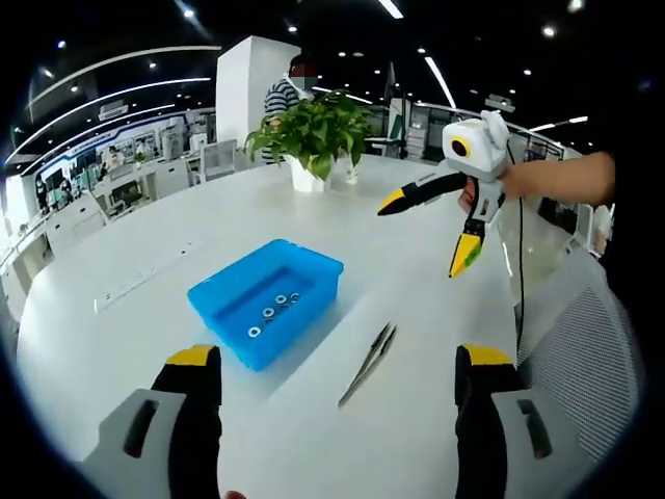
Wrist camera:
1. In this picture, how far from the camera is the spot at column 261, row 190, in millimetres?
around 725 mm
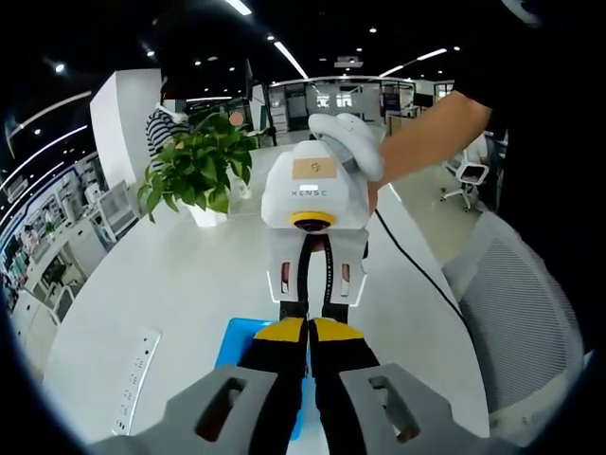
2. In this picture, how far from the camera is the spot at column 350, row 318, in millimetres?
around 301 mm
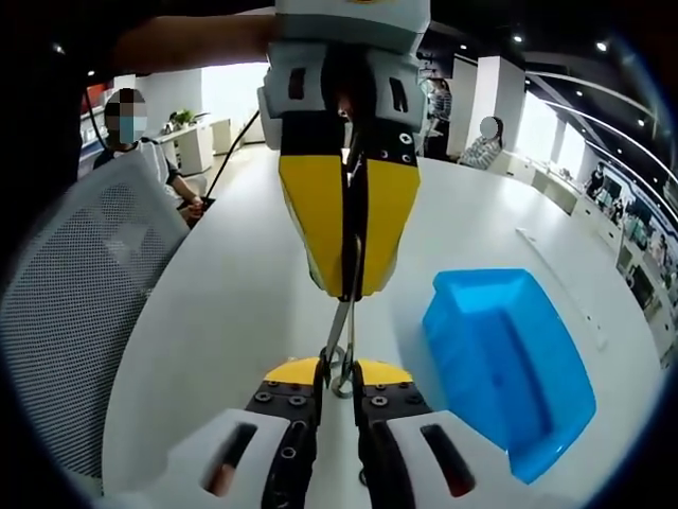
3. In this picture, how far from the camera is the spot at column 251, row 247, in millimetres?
around 247 mm
